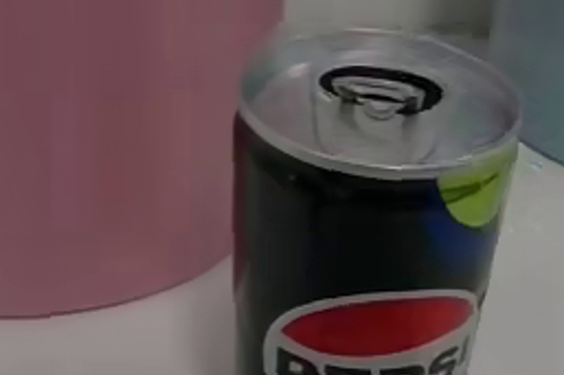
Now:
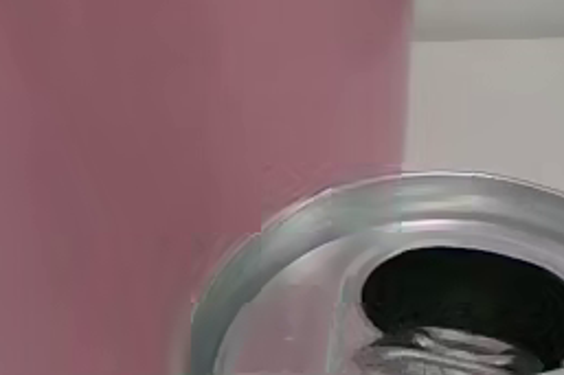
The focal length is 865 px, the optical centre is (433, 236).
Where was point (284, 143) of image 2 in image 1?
[207, 63]
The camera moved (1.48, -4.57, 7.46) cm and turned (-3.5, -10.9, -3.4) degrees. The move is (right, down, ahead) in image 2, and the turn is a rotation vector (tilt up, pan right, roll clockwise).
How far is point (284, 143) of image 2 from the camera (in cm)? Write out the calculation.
In image 1: (207, 63)
Lens distortion: small
With the camera's turn undone = (207, 63) rotated by (3.5, 10.9, 3.4) degrees = (386, 5)
Disparity in y = 5 - 143 = -138 px
Pixels from centre = 5 - 236 = -231 px
Depth = (focal length * move down - pixels from centre * move ahead) / disparity = (865 * (-4.57) - (-231) * 7.46) / (-138) = (-3953.05 - (-1723.26)) / (-138) = -2229.79 / (-138) = 16.2 cm
